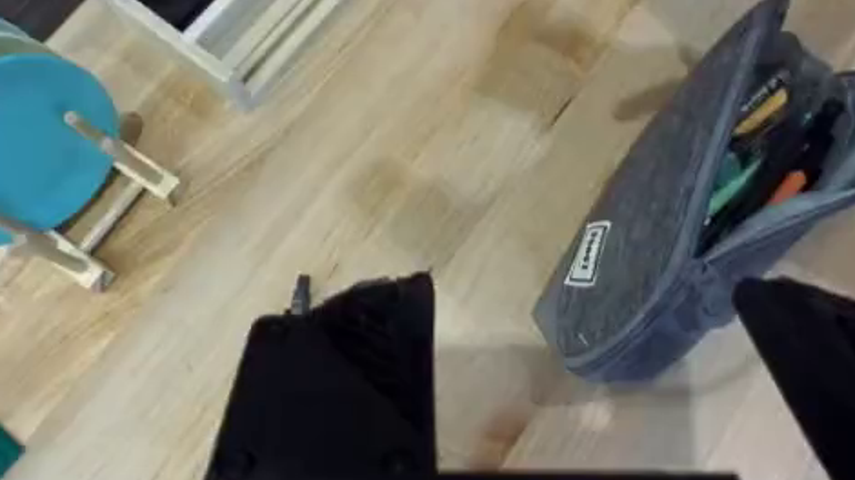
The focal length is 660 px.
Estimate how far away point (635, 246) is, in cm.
31.8
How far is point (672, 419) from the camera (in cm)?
37.3
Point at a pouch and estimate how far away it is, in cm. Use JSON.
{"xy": [635, 297], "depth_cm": 30.8}
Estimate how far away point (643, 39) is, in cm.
43.7
